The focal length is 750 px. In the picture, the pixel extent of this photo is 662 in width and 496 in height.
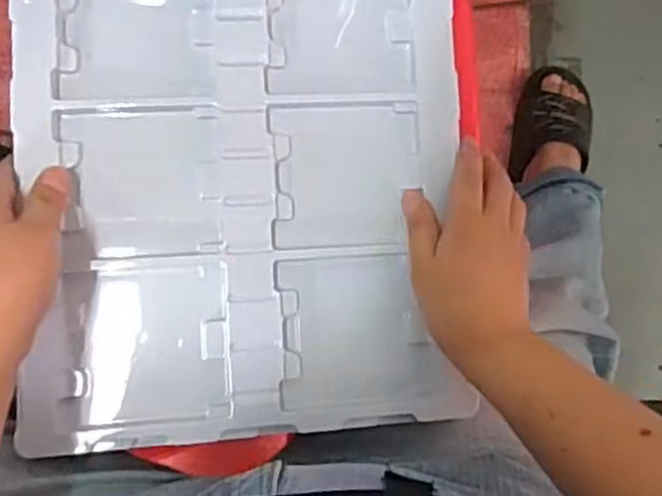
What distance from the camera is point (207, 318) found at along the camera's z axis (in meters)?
0.471

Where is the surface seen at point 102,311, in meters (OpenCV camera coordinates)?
(-0.139, 0.039, 0.470)

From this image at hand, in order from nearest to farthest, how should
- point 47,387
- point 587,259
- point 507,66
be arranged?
point 47,387
point 587,259
point 507,66

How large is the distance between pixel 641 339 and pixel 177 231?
2.579ft

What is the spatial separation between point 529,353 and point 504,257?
0.219 feet

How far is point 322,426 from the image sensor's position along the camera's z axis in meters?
0.468

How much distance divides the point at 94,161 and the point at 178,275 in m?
0.088

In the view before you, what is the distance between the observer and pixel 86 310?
46.9cm

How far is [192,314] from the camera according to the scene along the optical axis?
1.549ft

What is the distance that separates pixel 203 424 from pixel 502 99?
707mm

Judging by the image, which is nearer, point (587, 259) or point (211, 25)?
point (211, 25)

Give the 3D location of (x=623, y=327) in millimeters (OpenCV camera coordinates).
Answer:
(414, 113, 1044)

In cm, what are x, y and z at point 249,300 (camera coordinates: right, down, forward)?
(-5.0, 3.2, 47.0)

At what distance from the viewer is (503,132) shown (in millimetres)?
1029

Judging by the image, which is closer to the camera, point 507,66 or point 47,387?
point 47,387

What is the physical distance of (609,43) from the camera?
42.40 inches

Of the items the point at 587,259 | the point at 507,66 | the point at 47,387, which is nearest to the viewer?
the point at 47,387

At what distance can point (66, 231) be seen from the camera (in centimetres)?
46.5

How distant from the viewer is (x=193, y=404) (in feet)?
1.536

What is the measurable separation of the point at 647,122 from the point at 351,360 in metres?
0.776

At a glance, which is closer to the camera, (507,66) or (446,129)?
(446,129)

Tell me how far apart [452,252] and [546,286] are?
8.94 inches

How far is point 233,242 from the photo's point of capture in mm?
473
